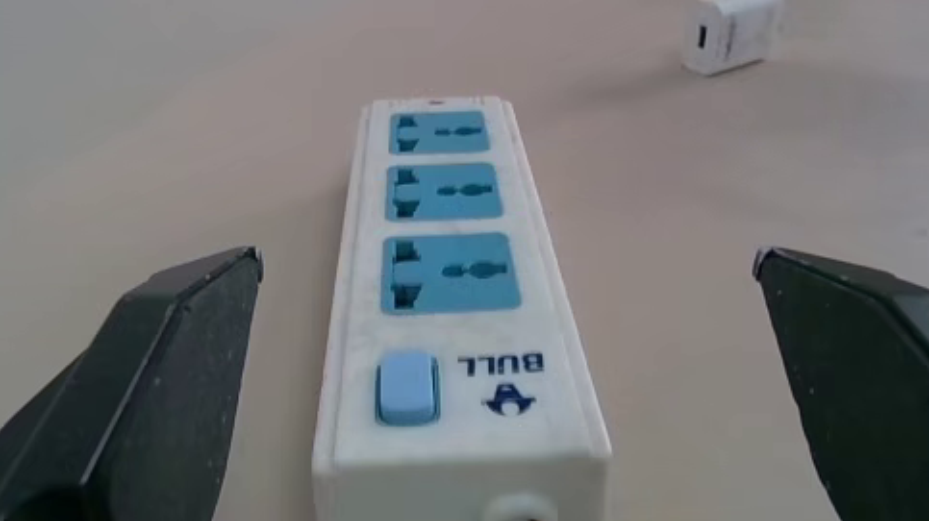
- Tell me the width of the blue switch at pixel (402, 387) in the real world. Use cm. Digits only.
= 1.2
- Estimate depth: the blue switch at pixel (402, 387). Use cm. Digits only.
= 14.7
